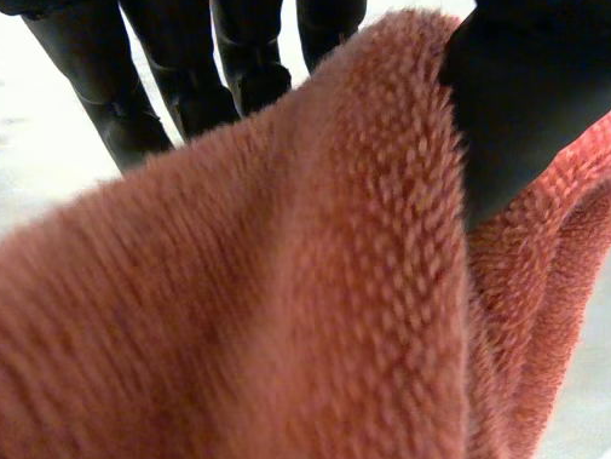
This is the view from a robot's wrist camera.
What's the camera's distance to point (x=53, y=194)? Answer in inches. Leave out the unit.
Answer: 23.6
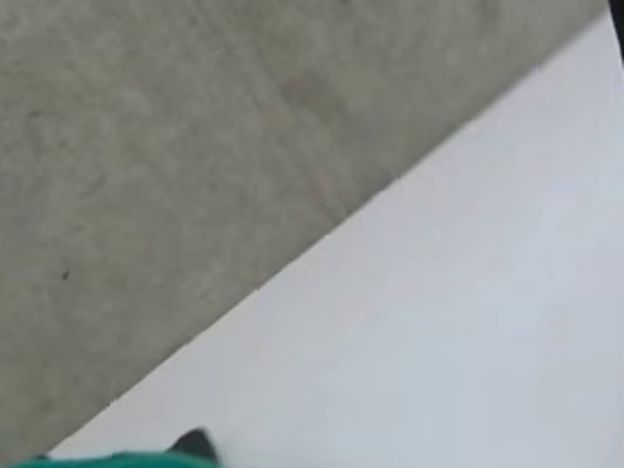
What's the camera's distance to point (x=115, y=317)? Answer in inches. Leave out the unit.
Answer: 25.9
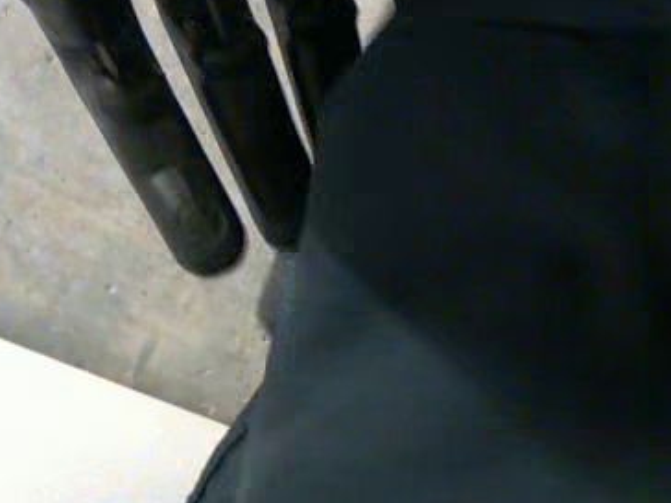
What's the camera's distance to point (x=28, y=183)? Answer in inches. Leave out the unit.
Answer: 19.2
